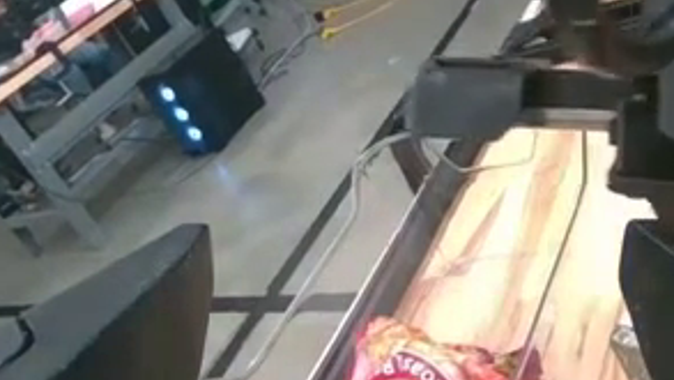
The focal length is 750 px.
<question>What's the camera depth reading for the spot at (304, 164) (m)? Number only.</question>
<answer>3.2</answer>
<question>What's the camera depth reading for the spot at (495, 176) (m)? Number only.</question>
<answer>0.6</answer>
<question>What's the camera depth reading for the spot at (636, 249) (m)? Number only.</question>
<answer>0.1</answer>
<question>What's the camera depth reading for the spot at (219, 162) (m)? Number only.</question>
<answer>3.7</answer>
